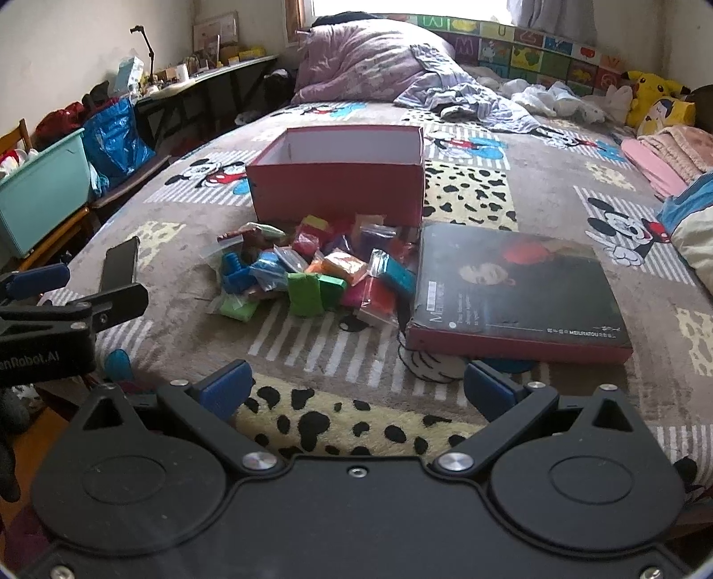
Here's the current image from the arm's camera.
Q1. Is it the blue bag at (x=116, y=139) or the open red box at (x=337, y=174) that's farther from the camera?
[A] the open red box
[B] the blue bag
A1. B

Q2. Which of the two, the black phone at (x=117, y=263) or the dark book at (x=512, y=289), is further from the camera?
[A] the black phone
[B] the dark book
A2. A

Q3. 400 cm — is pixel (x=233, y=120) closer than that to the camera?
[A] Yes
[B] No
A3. A

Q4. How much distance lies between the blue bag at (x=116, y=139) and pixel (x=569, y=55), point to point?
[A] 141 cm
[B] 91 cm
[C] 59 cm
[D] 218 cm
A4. D

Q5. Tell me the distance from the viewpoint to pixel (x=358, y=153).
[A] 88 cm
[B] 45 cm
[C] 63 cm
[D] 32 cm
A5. C

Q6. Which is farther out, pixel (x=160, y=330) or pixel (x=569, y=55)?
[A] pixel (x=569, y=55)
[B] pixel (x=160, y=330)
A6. A

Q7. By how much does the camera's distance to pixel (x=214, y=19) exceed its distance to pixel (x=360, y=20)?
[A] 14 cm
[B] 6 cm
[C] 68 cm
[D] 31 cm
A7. D

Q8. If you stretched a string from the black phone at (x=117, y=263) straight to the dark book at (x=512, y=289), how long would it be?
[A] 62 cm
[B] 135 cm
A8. A

